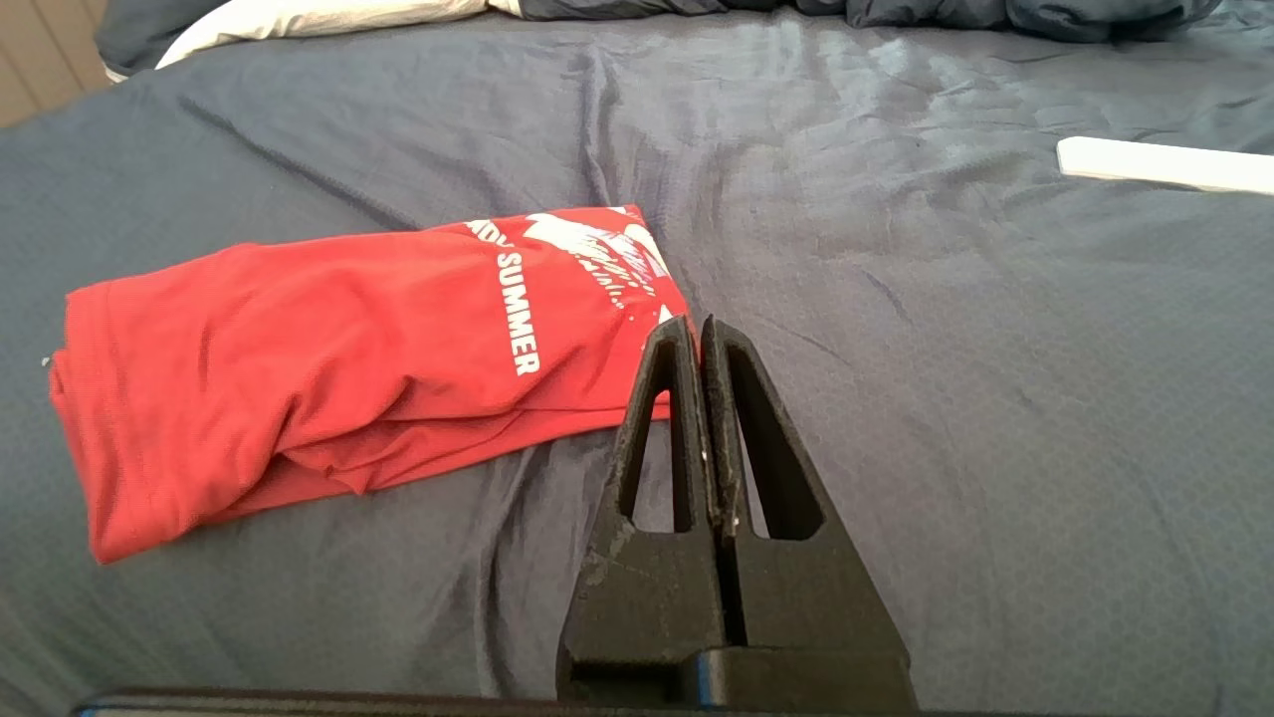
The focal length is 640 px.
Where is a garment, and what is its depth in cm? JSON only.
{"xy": [327, 351], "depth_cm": 28.8}
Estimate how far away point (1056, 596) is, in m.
0.250
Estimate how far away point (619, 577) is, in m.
0.078
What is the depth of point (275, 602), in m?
0.316
